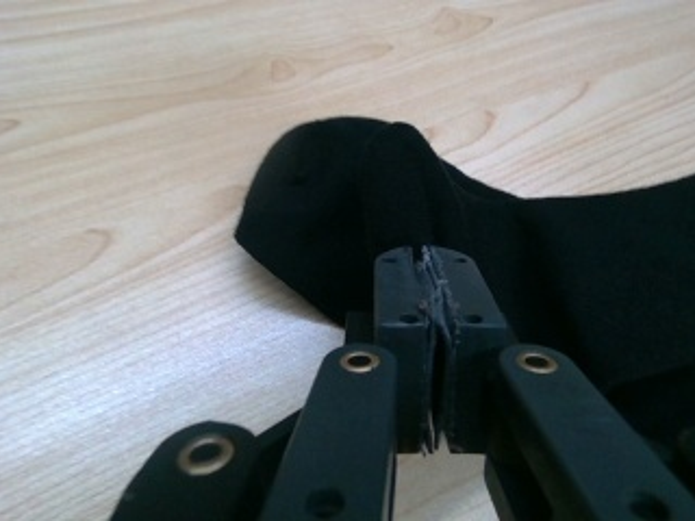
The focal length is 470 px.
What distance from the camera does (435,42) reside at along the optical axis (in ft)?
0.783

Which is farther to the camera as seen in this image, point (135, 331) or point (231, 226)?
point (231, 226)

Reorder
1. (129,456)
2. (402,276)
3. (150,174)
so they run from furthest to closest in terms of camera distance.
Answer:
1. (150,174)
2. (129,456)
3. (402,276)

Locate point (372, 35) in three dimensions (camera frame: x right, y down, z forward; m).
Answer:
(0.013, -0.113, 0.235)

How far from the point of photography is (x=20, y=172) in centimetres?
17.4

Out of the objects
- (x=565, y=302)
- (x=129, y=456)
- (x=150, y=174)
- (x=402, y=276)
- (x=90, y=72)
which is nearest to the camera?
(x=402, y=276)

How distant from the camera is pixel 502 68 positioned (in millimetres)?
234

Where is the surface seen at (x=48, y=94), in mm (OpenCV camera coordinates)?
(-119, -66, 194)

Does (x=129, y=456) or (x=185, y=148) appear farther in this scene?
(x=185, y=148)

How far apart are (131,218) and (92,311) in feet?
0.118

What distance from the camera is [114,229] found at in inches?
6.52

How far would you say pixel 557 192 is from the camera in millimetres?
195

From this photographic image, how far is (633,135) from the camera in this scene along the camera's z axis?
219 mm

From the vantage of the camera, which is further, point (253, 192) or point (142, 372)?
point (253, 192)

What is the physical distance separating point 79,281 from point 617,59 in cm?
27.8

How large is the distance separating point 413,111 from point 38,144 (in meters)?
0.150

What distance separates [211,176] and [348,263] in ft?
0.212

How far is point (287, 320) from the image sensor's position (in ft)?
0.507

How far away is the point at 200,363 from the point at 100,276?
45mm

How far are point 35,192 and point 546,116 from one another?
21.4cm

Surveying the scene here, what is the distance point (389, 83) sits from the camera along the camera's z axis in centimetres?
21.9

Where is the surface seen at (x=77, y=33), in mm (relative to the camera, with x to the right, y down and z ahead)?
(-119, -100, 214)

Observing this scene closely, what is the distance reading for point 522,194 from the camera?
19.2cm
